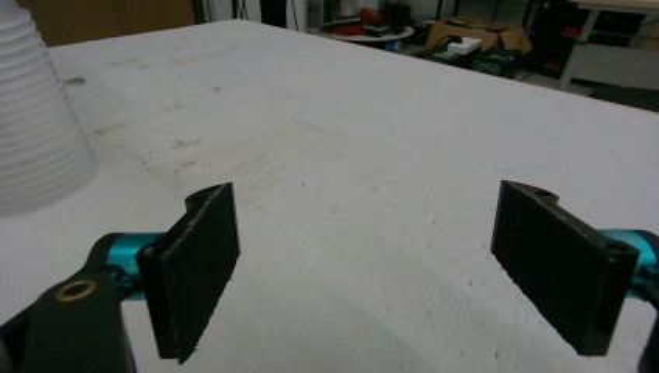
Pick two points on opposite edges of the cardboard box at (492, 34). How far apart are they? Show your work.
Physical size ≈ 61.7 cm
Opposite edges: (431, 31), (528, 37)
Apparent size = √((528 - 431)² + (37 - 31)²) = 97 px
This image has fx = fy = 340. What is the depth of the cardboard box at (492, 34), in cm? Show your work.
Distance = focal length × physical size / apparent size = 340 × 61.7 / 97 = 216.3 cm
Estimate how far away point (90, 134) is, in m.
0.265
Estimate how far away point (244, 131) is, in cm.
27.4
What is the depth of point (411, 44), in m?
3.033
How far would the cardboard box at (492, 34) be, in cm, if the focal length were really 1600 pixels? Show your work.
Distance = focal length × physical size / apparent size = 1600 × 61.7 / 97 = 1017.7 cm
